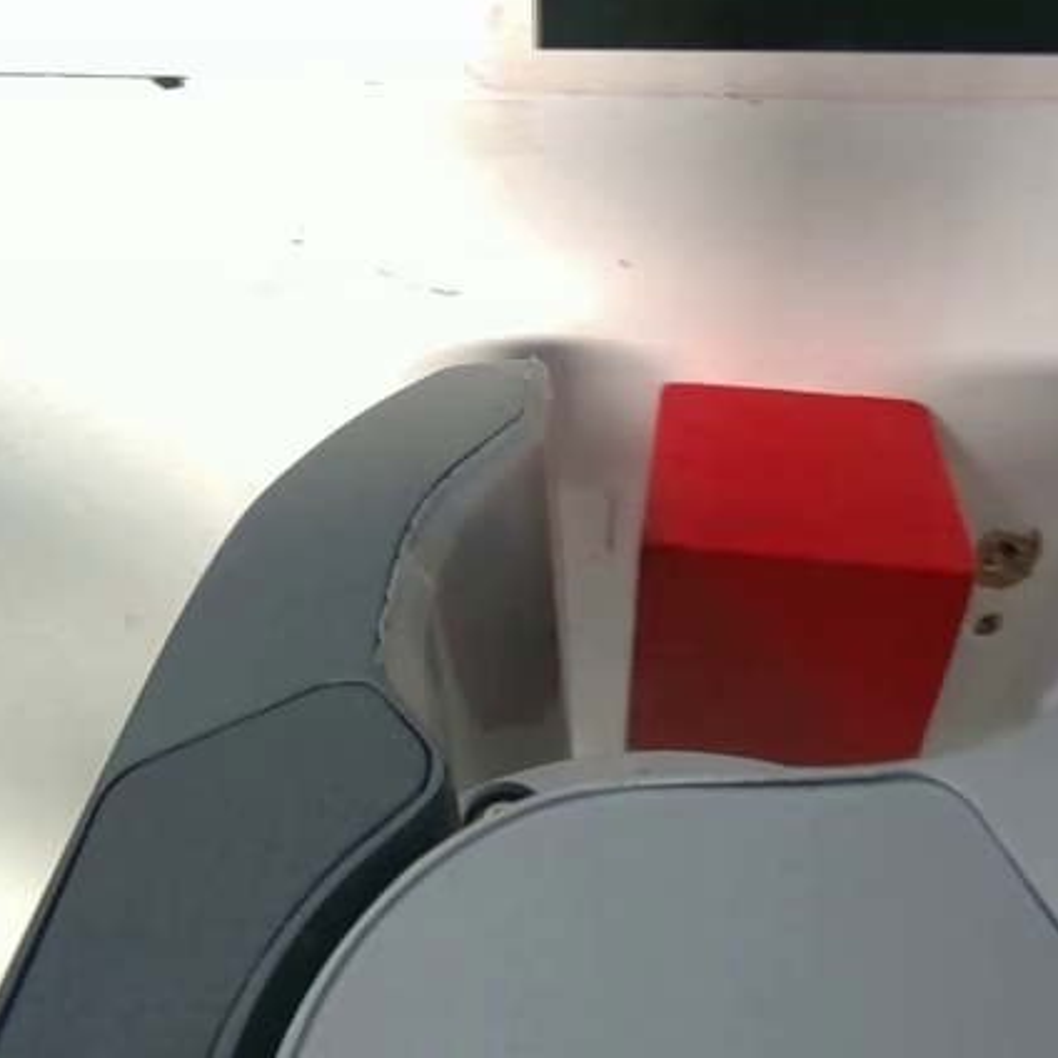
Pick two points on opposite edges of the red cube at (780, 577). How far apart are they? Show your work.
Real size ≈ 3.8 cm
Opposite edges: (642, 566), (968, 592)
Size in the image = √((968 − 642)² + (592 − 566)²) = 327 px
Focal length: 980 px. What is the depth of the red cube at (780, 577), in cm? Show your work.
Depth = focal length × real size ÷ size in the image = 980 × 3.8 ÷ 327 = 11.4 cm
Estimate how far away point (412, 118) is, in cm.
13.2
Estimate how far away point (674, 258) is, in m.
0.14
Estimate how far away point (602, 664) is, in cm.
18.3
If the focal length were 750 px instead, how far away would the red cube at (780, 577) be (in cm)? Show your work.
Depth = focal length × real size ÷ size in the image = 750 × 3.8 ÷ 327 = 8.7 cm
